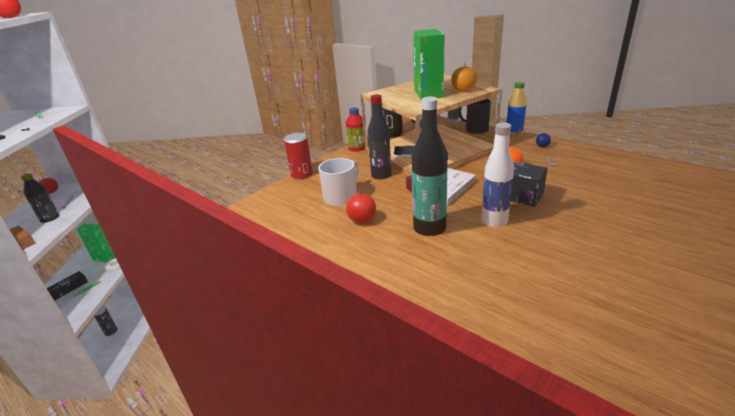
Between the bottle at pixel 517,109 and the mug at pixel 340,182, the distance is 2.1 ft.
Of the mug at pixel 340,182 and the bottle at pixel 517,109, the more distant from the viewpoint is the bottle.
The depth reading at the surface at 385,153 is 3.8 ft.
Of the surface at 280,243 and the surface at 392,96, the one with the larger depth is the surface at 392,96.
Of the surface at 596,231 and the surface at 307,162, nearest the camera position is the surface at 596,231.
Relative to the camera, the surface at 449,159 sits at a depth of 4.1 ft.
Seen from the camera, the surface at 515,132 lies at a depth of 4.5 ft.
